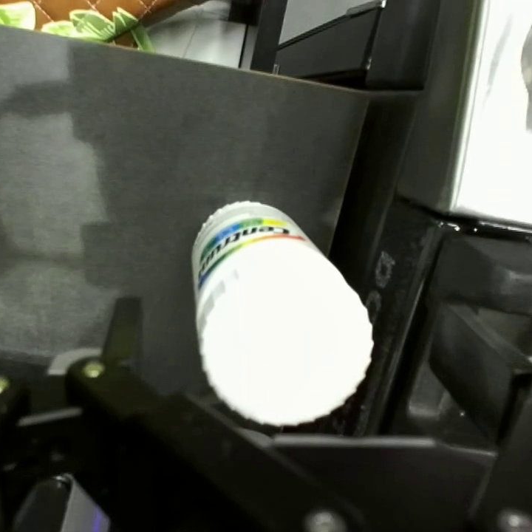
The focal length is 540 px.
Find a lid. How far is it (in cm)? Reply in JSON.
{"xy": [285, 347], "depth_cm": 17.0}
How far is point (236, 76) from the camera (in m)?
0.242
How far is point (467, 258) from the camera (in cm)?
18.1
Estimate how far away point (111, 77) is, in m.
0.241
